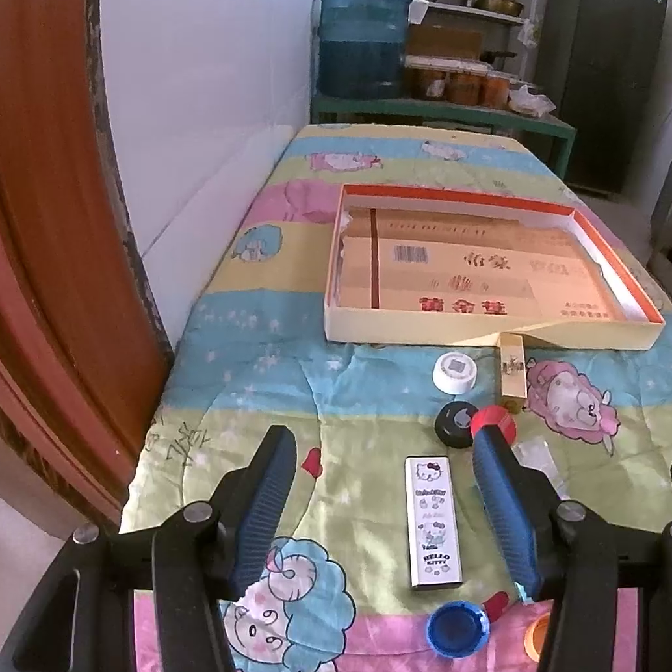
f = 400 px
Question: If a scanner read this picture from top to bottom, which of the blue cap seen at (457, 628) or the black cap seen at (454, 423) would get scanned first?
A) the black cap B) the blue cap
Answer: A

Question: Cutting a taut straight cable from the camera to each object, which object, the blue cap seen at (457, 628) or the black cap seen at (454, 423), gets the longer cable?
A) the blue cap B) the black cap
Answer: B

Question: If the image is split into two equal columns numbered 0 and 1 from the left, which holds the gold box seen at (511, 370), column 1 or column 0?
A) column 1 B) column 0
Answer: A

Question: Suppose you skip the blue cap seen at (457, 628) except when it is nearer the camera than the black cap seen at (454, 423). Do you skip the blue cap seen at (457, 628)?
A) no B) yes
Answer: A

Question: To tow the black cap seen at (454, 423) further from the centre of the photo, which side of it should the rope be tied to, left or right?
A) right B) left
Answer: A

